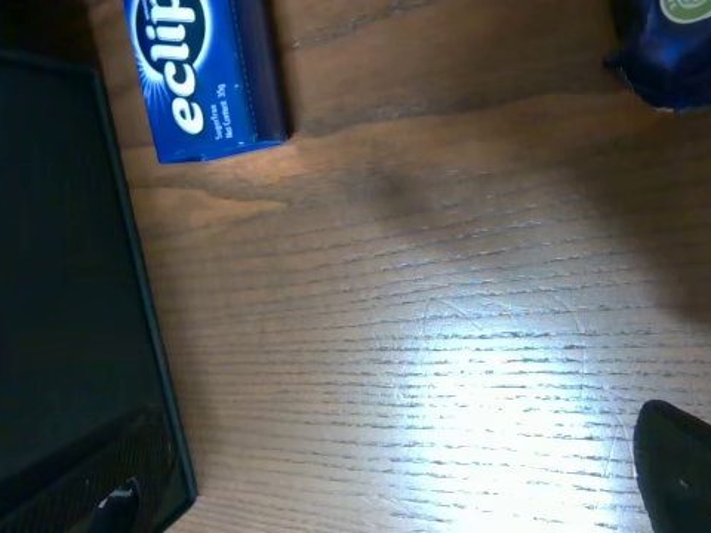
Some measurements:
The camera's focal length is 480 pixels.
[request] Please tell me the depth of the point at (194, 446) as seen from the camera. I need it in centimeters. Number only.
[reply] 20.6
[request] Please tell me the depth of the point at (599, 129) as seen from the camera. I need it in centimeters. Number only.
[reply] 11.2
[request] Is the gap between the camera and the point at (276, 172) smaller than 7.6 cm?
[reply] no
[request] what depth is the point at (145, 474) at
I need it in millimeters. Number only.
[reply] 91
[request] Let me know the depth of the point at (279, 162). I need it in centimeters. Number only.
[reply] 15.7
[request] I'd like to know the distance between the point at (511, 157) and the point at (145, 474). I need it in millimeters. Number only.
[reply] 109
